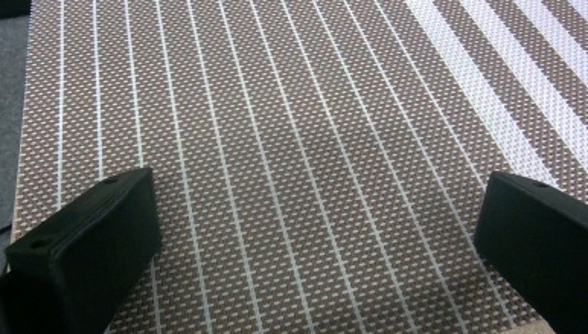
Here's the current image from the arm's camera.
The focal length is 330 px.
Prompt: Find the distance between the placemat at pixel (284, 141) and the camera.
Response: ~0.111 meters

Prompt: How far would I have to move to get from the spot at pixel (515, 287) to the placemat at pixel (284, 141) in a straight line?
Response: ~0.074 meters

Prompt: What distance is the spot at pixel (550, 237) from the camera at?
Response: ~0.066 meters

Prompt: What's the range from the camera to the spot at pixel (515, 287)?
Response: ~0.075 meters

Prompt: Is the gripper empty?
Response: Yes, there is nothing between its fingers.

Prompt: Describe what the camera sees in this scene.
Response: A woven brown and white surface with pale stripes, which looks like a placemat, fills most of the view. Two dark gripper fingers reach in from the lower left and right, and nothing is held between them. A strip of dark grey surface shows along the left edge.

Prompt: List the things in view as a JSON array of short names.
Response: ["striped woven mat", "left gripper finger", "right gripper finger", "dark grey surface"]

